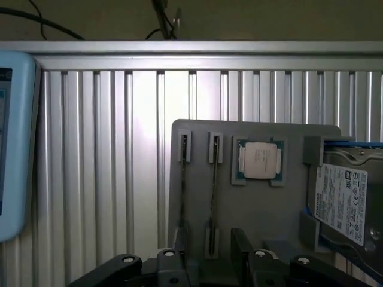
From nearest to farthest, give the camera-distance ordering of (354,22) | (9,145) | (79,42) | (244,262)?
(244,262), (9,145), (79,42), (354,22)

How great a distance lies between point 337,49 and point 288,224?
0.739 ft

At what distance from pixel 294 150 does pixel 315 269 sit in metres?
0.219

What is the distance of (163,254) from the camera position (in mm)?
99

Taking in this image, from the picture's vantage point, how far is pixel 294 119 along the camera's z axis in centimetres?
29.3

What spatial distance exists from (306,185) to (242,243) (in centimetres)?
21.1

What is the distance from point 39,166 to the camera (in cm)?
29.2

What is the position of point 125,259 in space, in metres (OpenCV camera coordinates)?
(-0.026, 0.045, 0.093)

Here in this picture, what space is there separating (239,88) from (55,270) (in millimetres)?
326

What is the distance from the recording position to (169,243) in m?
0.290

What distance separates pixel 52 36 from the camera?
45.40 inches

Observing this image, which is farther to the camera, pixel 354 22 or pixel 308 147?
pixel 354 22

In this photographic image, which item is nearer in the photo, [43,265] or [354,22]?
[43,265]

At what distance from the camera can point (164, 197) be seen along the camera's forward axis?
11.66 inches

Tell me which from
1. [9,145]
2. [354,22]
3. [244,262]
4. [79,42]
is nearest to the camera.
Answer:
[244,262]

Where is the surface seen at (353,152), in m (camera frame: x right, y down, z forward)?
(0.147, 0.006, 0.212)

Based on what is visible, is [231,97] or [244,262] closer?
[244,262]

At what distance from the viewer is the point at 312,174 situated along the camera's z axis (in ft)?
0.900

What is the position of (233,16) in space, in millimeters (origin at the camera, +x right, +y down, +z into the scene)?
(211, -639, 1153)

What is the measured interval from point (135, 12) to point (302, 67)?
1117mm

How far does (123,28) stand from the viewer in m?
1.159

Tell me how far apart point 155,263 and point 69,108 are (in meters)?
0.257

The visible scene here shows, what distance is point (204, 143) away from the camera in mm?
286
